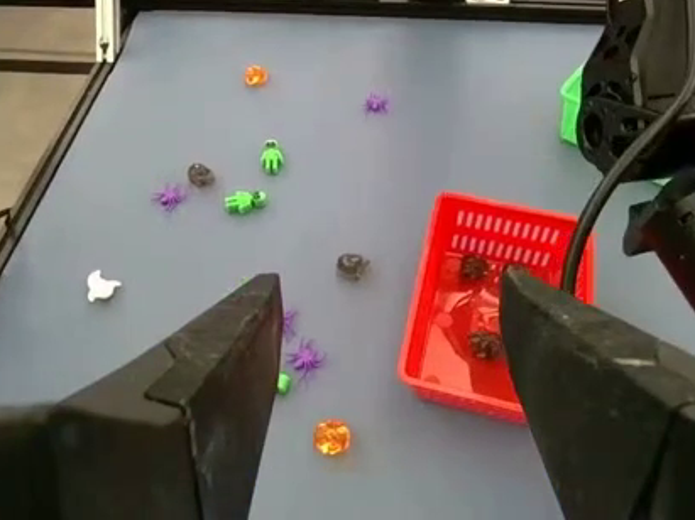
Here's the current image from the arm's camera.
* **vertical error from the gripper axis to the purple spider located at (303, 358), wrist view:** down 18 centimeters
* **the red basket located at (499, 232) side-to-side offset relative to the gripper:** right 11 centimeters
* **lateral correction for the small white ghost:** left 19 centimeters
* **lateral correction for the purple spider located at (303, 358):** left
* **TCP to the red basket along tool axis:** 29 centimeters
